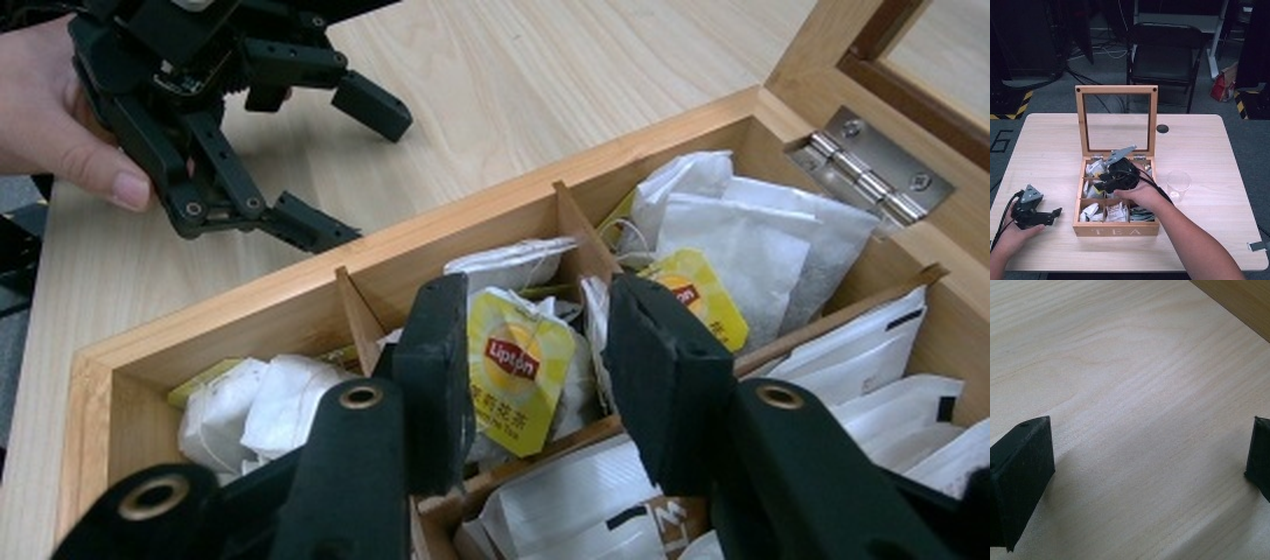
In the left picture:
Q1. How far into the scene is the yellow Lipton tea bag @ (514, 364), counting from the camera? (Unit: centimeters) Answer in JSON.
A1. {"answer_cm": 11.3}

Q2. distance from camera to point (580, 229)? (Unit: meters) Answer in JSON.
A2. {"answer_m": 0.149}

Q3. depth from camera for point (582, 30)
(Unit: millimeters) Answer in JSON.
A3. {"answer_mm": 320}

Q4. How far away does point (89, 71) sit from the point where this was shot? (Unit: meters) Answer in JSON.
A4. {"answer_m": 0.185}

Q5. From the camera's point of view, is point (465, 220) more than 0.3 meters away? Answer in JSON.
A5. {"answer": false}

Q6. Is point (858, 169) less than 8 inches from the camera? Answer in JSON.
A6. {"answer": true}

